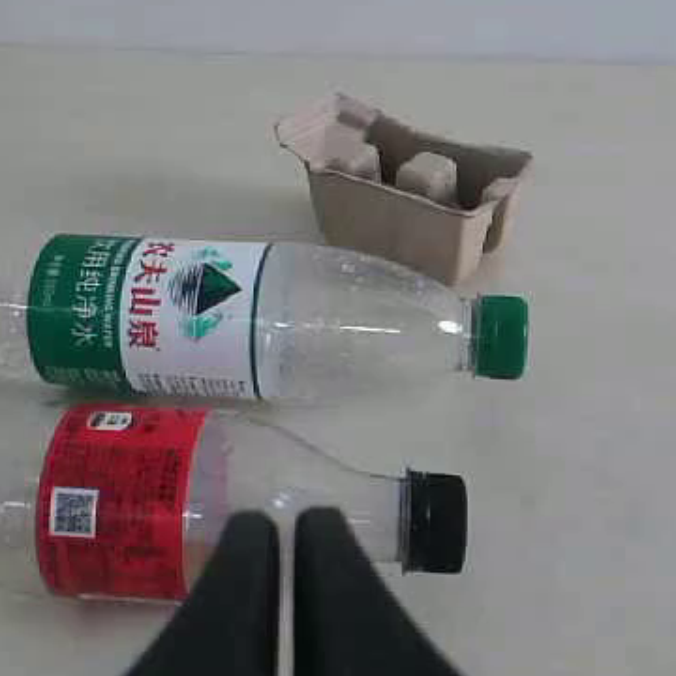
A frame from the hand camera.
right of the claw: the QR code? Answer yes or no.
No

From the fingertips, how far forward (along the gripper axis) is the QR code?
14.2 centimeters.

